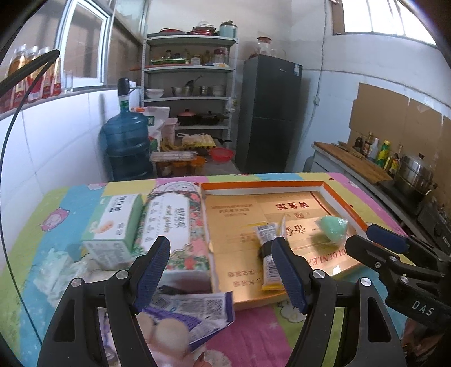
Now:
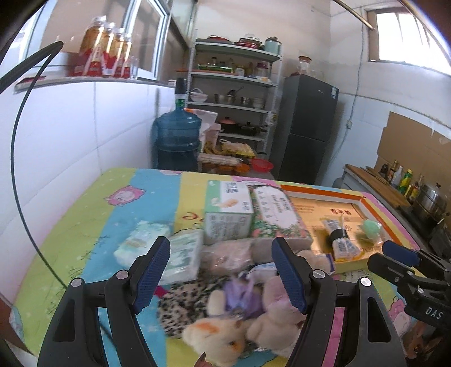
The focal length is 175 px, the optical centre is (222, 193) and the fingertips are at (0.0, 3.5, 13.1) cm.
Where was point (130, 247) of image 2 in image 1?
[41, 276]
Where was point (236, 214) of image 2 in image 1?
[107, 241]
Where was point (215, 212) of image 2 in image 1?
[89, 239]
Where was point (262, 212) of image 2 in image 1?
[143, 234]
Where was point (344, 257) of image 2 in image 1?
[274, 283]
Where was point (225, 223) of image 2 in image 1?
[104, 250]
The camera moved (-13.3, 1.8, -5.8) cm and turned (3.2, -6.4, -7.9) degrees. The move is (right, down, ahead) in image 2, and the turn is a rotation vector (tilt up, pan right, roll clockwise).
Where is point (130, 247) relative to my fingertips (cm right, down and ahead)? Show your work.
In image 1: (41, 276)
Lens distortion: too large to triangulate
Depth ≈ 19.6 cm
Right of the camera ≈ -11.9 cm
Down from the camera ≈ 7.0 cm
Offset = (right, down, depth) - fingertips = (-11.9, 7.0, 19.6) - (0.0, 3.5, 13.1) = (-11.9, 3.5, 6.5) cm
Would the fingertips close on that exact spot? no
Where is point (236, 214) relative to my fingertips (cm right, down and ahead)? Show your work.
In image 1: (107, 241)
Lens distortion: too large to triangulate
Depth ≈ 22.5 cm
Right of the camera = (x - centre x) × depth / focal length = (236 - 222) × 22.5 / 175 = 1.8 cm
Down from the camera = (y - centre y) × depth / focal length = (214 - 193) × 22.5 / 175 = 2.7 cm
Offset = (right, down, depth) - fingertips = (1.8, 2.7, 22.5) - (0.0, 3.5, 13.1) = (1.8, -0.8, 9.4) cm
Would the fingertips close on that exact spot? no
